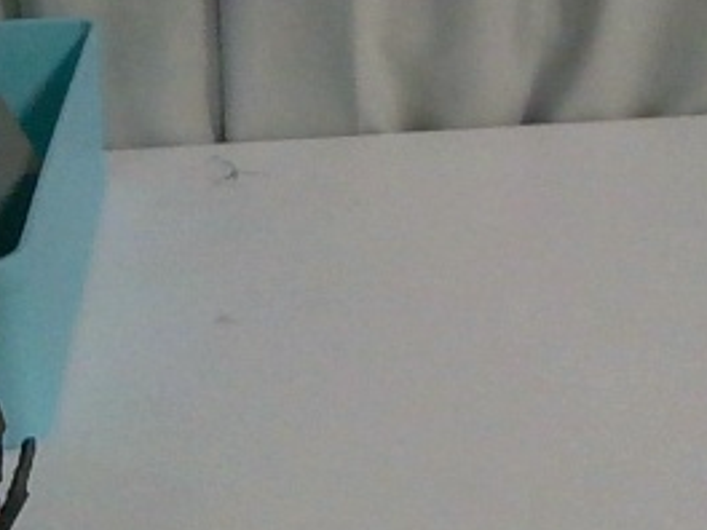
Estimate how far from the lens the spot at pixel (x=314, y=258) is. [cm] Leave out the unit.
57.1

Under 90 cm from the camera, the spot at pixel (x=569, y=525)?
yep

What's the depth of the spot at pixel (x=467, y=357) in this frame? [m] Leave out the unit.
0.510

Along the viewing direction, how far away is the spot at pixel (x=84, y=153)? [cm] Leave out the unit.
53.8

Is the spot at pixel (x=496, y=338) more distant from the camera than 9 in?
yep

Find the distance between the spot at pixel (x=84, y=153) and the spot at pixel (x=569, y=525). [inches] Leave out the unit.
11.5

